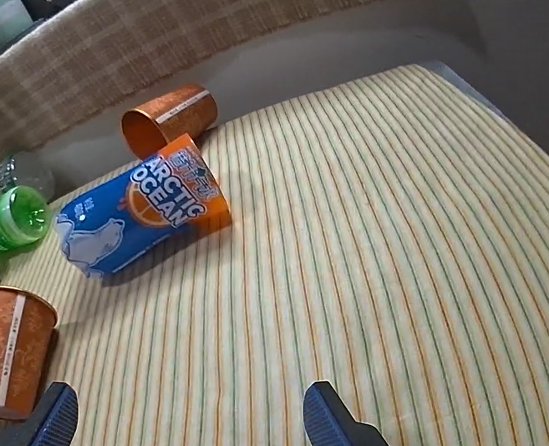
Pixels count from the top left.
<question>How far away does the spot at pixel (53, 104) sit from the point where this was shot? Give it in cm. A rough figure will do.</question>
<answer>39</answer>
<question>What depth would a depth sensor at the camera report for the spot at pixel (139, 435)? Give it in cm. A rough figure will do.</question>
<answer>18</answer>
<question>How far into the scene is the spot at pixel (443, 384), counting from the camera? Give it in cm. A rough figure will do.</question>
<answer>16</answer>
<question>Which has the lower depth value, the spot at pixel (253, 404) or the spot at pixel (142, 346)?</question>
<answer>spot at pixel (253, 404)</answer>
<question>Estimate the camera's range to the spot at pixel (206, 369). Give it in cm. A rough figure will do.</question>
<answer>20</answer>
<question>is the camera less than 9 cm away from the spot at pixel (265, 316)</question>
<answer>no</answer>
